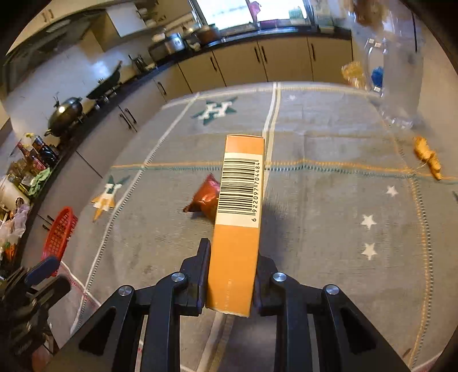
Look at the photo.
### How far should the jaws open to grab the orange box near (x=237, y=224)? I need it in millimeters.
Somewhere near 23 mm.

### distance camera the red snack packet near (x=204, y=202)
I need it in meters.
It's roughly 0.162 m from the lens.

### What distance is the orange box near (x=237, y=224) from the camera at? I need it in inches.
I'd estimate 3.5 in.

